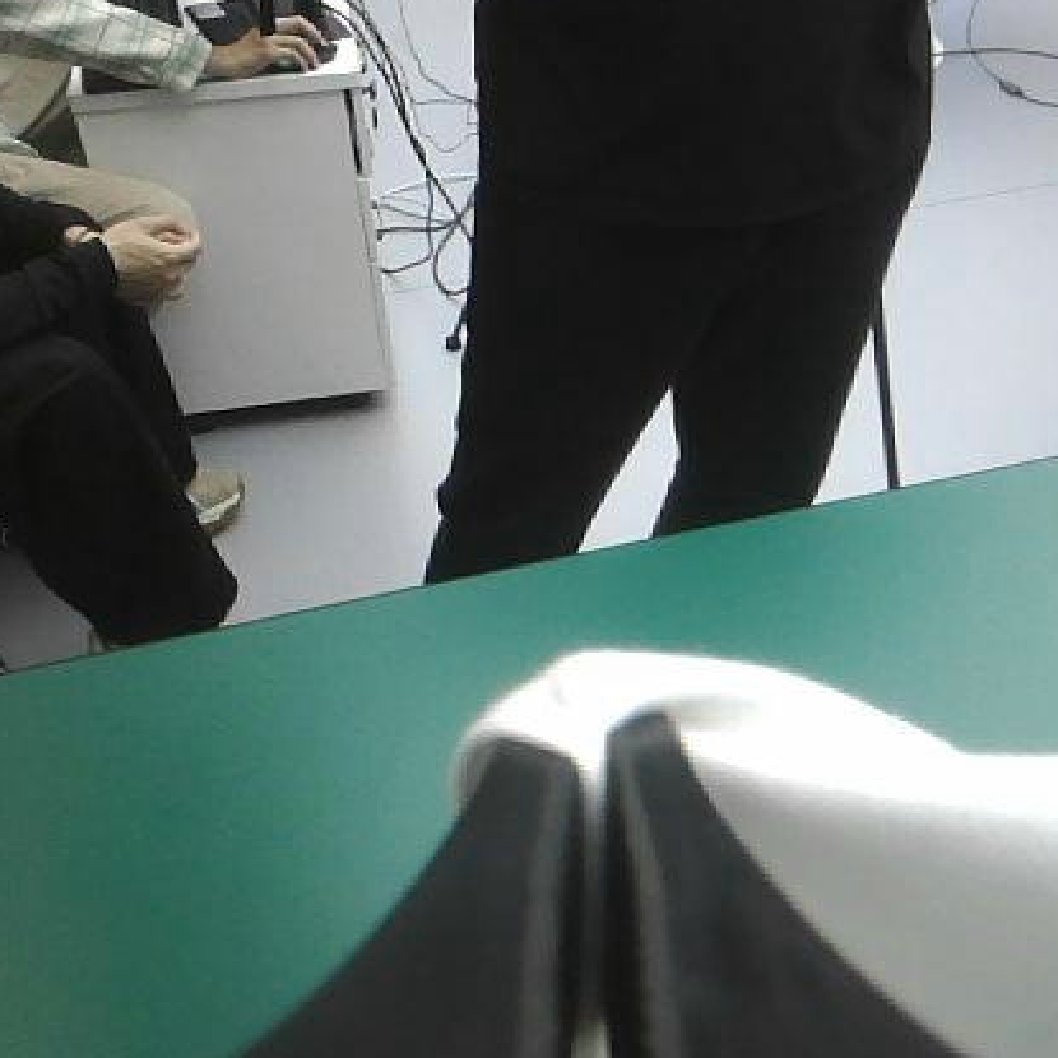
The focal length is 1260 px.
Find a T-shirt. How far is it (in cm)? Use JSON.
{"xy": [687, 72], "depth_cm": 83.1}
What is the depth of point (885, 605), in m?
0.703
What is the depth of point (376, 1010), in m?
0.071
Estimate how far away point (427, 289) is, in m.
2.633
